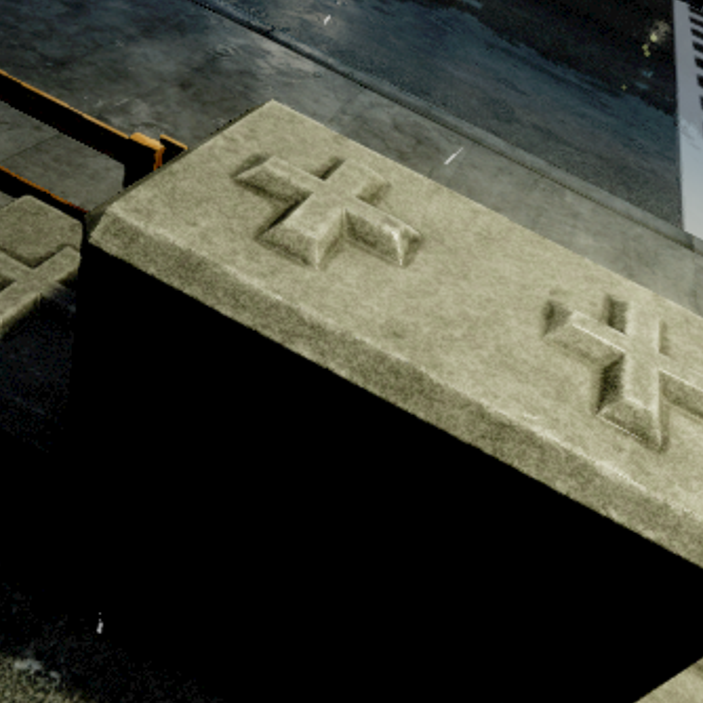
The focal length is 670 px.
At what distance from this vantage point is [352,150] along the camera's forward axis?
7.37 ft

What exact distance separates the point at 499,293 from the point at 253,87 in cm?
485

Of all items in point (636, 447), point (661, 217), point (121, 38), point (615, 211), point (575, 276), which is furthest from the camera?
point (661, 217)

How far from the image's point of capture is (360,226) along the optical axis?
75.4 inches

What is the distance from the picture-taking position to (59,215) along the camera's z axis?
10.1 feet

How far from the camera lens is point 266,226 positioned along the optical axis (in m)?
1.85

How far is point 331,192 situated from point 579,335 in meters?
0.83

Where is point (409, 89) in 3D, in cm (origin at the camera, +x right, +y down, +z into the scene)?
(69, -315, 764)

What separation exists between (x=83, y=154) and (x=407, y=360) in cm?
389

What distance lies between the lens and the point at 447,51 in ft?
29.1

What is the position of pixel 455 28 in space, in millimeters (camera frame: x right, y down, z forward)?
(1591, -4988, 9640)

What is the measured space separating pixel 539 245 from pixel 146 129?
389 centimetres

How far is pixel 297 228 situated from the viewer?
1796mm

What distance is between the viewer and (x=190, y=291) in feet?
5.58

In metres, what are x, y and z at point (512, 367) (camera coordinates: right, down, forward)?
(0.42, 0.03, 1.76)

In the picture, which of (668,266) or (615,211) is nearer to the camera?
(668,266)

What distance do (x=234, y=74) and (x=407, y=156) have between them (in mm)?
1786

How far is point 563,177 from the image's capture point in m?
6.64

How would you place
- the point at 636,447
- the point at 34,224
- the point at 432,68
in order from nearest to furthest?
the point at 636,447
the point at 34,224
the point at 432,68

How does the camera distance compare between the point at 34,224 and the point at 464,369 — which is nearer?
the point at 464,369

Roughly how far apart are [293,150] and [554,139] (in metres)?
6.71

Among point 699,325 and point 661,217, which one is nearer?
point 699,325

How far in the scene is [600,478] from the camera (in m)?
1.62
